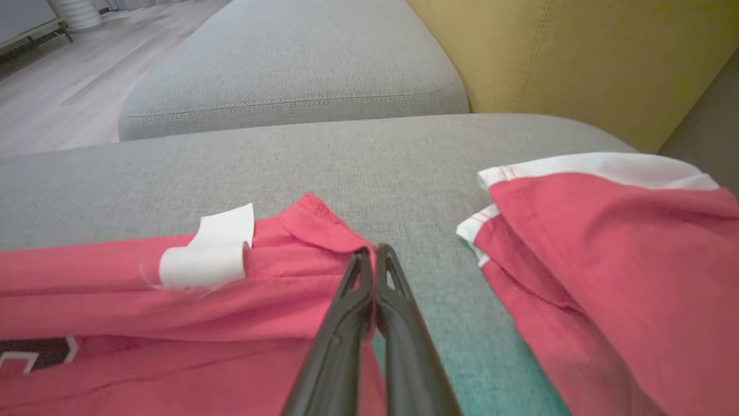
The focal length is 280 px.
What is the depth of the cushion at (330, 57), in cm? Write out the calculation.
Actual size ≈ 47.9 cm
Edges: (150, 72), (441, 48)
Size in pixels = √((441 − 150)² + (72 − 48)²) = 292 px
Distance = focal length × actual size / size in pixels = 280 × 47.9 / 292 = 45.9 cm
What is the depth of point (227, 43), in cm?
47.3
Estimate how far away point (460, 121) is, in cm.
28.8
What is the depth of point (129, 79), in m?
1.372
